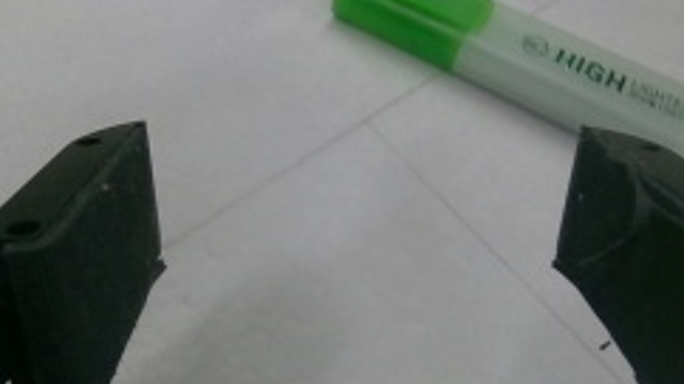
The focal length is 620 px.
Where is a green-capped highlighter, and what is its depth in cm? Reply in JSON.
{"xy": [549, 72], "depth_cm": 15.9}
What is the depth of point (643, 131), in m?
0.15
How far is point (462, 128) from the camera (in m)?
0.17
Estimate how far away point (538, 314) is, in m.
0.14
